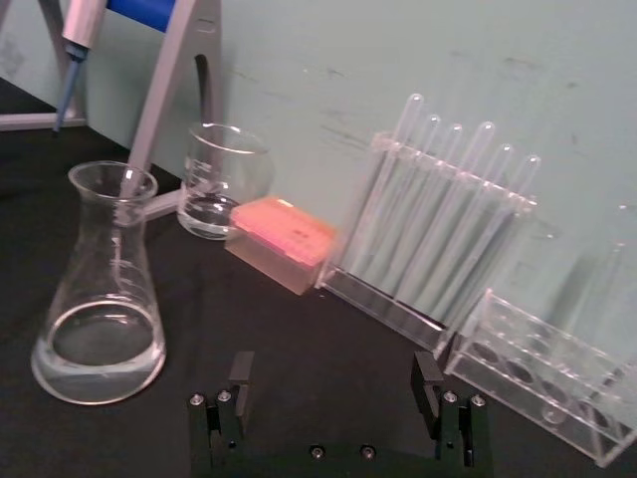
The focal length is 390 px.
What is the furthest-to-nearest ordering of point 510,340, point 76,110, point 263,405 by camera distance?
point 76,110
point 510,340
point 263,405

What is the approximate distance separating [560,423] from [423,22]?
0.41 metres

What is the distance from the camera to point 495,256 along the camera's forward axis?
0.40 meters

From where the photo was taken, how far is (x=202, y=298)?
38.1 cm

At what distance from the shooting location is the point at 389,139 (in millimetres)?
415

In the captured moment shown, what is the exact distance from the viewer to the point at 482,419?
0.13 metres

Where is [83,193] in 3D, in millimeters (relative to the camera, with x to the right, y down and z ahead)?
(-123, -24, 205)

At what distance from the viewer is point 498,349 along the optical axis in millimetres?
404

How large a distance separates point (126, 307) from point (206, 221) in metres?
0.22

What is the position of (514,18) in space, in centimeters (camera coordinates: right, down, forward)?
(17.8, -19.8, 34.8)

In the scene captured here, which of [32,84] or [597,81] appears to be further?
[32,84]

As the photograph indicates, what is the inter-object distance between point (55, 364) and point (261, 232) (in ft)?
0.76

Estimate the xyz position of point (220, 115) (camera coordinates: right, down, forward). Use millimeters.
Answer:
(-122, -159, 500)

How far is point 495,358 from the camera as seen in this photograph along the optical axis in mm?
397

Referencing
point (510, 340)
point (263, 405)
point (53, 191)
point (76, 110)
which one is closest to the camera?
point (263, 405)

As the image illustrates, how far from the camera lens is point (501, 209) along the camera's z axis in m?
0.38

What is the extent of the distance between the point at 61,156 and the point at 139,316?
15.59 inches

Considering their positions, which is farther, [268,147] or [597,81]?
[268,147]

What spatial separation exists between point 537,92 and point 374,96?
0.16 m

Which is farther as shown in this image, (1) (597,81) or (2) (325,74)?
(2) (325,74)

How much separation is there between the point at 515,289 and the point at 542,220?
0.08 meters

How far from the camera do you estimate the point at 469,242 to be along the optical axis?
42.0 cm

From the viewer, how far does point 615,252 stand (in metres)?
0.37
